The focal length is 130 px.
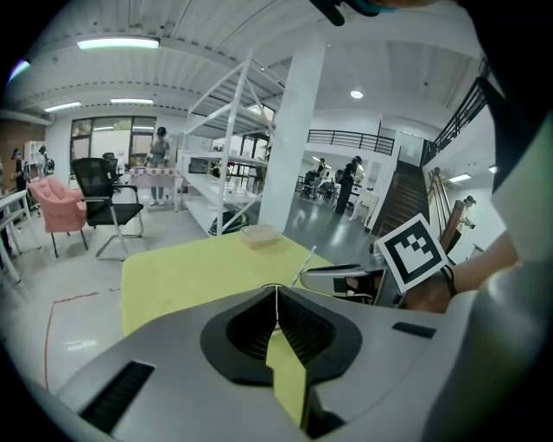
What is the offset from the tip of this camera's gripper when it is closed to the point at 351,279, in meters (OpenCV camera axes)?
(0.087, 0.019, 0.036)

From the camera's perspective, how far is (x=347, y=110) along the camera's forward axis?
14.040 feet

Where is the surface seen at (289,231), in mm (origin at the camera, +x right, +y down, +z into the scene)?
(179, 120, 1720)

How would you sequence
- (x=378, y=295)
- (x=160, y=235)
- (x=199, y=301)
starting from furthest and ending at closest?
(x=160, y=235)
(x=199, y=301)
(x=378, y=295)

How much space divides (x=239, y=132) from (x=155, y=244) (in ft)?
6.092

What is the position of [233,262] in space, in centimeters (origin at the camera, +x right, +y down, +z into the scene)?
(-13.9, 12.8, 40.6)

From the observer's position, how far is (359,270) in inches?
5.81

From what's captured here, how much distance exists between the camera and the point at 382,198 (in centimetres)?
200.7

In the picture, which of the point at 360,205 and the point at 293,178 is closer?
the point at 293,178

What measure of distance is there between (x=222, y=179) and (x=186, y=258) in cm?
83.4

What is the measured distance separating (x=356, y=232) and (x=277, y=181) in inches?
77.04

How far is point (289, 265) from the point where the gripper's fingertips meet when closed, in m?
0.364

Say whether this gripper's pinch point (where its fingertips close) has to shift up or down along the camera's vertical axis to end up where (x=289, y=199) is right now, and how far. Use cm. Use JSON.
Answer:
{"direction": "up", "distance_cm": 29.7}

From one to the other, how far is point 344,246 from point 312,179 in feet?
11.194

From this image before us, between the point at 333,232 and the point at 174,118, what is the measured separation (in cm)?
585.3

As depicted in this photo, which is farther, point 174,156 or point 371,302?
point 174,156

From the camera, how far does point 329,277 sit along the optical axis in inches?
6.54

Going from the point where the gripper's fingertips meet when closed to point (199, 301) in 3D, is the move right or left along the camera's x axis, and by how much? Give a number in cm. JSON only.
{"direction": "left", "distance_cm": 18.8}

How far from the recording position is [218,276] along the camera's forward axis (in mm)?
337

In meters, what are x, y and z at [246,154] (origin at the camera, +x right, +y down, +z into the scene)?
(-1.529, -3.558, 6.225)

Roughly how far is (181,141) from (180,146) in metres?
0.186

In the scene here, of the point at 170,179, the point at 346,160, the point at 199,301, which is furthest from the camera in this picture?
the point at 346,160

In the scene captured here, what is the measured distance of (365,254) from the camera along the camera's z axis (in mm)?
1573

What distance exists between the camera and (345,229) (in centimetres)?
234.2

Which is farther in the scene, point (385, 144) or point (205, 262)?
point (385, 144)

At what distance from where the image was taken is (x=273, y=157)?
116.5 centimetres

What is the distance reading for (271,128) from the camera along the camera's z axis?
1116mm
